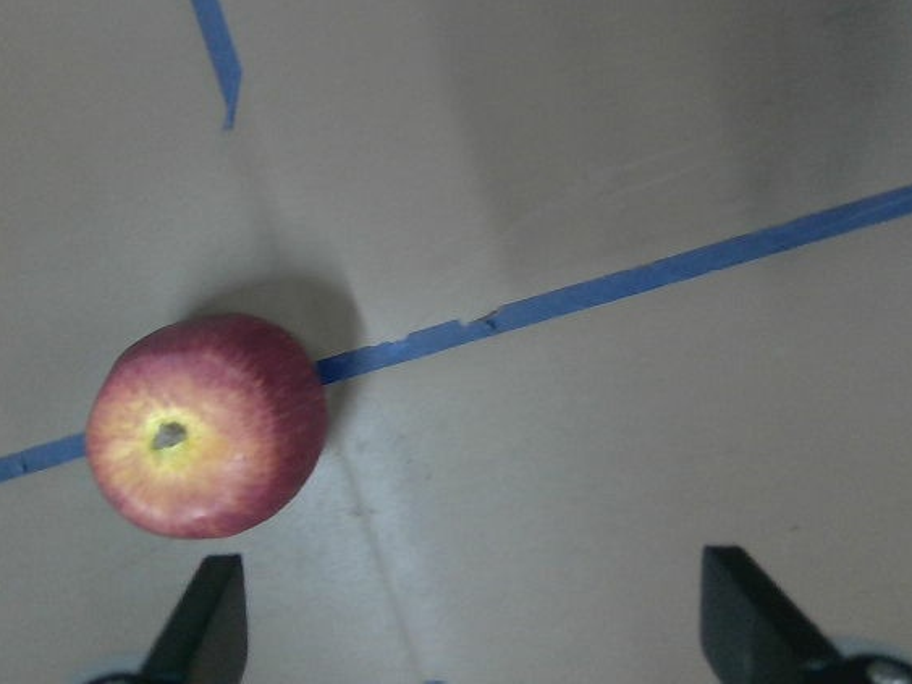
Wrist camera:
Tell me how wide the apple at (206, 429) is. Answer in a sentence.
My estimate is 77 millimeters.
